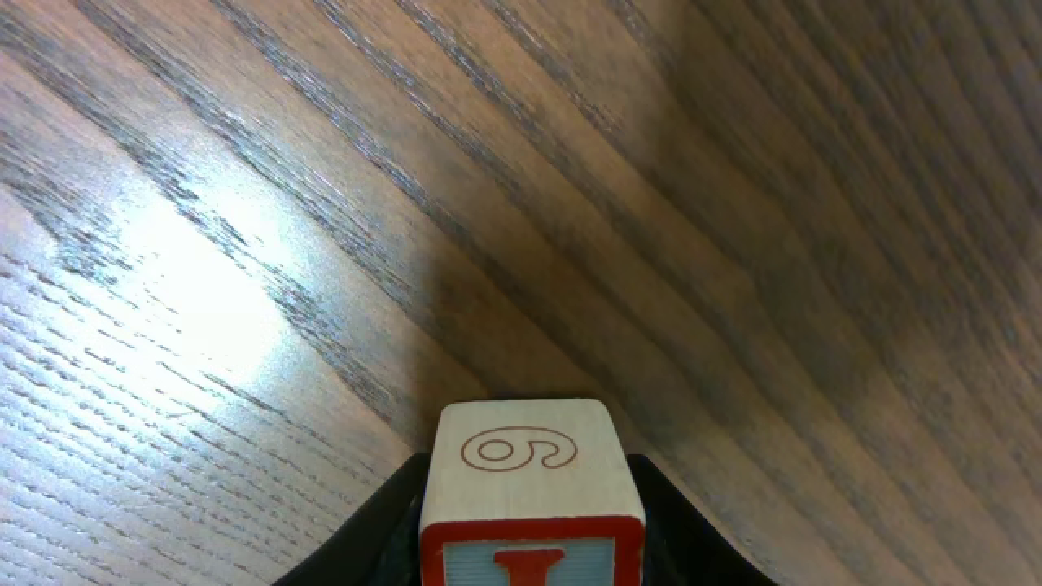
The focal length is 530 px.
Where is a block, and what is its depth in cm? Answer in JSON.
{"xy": [533, 511], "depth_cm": 7.0}
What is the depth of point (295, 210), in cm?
8.1
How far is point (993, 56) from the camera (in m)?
0.088
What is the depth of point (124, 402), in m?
0.088
